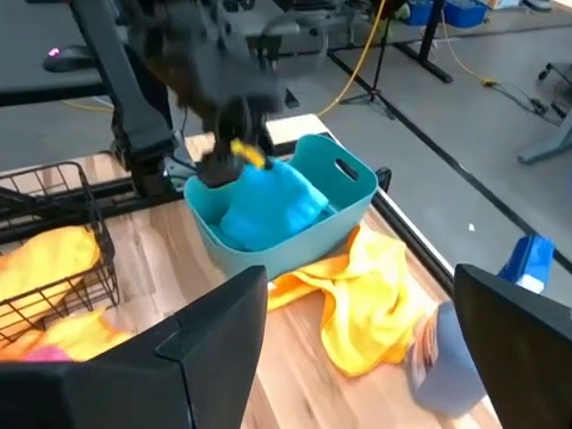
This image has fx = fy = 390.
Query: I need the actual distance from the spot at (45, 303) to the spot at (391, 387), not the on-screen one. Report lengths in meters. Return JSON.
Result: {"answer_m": 0.458}
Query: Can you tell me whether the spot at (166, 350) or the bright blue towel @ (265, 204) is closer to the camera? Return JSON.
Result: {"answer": "spot at (166, 350)"}
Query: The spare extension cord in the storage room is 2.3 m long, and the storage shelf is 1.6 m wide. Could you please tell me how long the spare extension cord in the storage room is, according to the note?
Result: The spare extension cord is 2.3 m long.
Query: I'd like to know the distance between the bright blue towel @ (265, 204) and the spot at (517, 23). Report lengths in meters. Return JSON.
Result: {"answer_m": 5.056}
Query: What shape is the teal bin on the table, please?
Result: Rectangular with rounded corners
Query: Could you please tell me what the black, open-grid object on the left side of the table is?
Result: A wire basket
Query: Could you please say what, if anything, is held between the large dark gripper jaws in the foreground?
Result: Nothing
